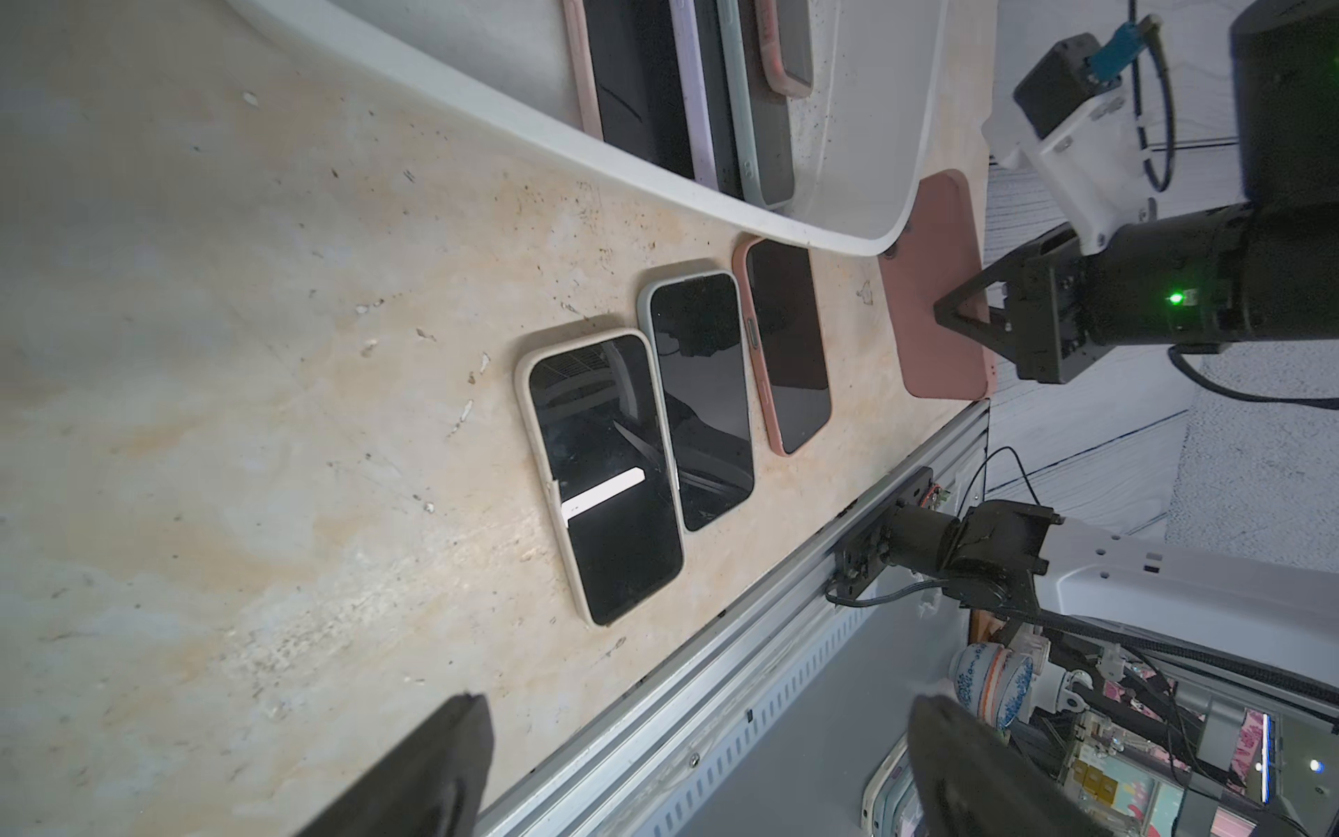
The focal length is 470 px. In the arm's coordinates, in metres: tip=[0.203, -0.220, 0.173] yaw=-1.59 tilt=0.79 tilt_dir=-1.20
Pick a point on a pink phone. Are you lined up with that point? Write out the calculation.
Pink phone: at (783, 333)
Going straight down, the gripper lands at: (443, 510)
Offset right in the picture ≈ 0.230 m
Offset up in the picture ≈ 0.073 m
Picture right, in the arm's axes = (cos(yaw), sin(yaw)) = (cos(-1.59), sin(-1.59)) = (-0.019, -1.000)
Picture up, in the arm's axes = (-sin(yaw), cos(yaw)) = (1.000, -0.019)
Move = offset right × picture right + offset up × picture up = 0.230 × (-0.019, -1.000) + 0.073 × (1.000, -0.019) = (0.069, -0.231) m
Target = tip + move = (0.203, -0.220) + (0.069, -0.231) = (0.272, -0.451) m
Distance to move = √(0.069² + (-0.231)²) = 0.241 m
Lined up (within 0.02 m)? 0.241 ≥ 0.02, so no
